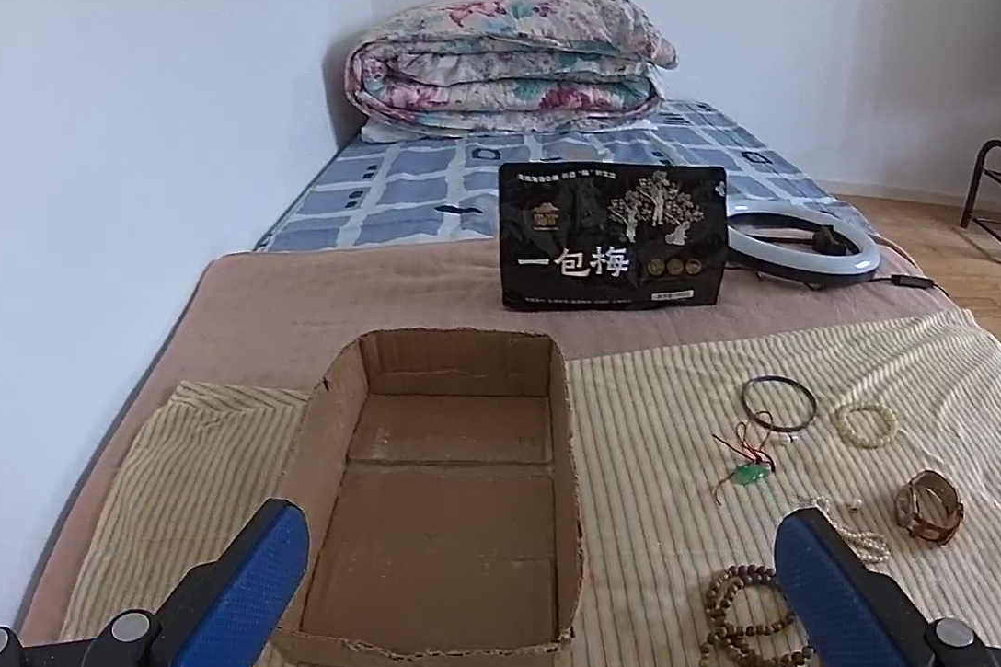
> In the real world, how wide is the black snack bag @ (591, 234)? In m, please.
0.147 m wide.
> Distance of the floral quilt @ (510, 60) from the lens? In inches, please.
Roughly 45.1 in.
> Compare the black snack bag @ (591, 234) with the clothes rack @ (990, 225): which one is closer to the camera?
It looks like the black snack bag is nearer.
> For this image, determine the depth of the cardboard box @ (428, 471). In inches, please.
That's 15.8 in.
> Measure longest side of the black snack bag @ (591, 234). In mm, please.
234 mm end to end.
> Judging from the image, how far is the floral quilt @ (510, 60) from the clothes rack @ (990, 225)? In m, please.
Looks like 1.934 m.
